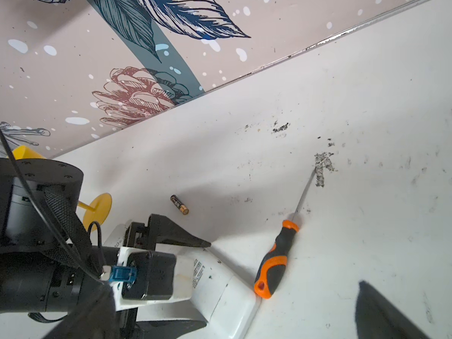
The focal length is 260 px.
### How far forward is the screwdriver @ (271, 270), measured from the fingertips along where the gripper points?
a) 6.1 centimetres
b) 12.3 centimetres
b)

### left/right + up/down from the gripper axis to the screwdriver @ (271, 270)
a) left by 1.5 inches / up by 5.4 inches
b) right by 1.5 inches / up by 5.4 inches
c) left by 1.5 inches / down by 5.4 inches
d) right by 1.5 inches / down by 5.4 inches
d)

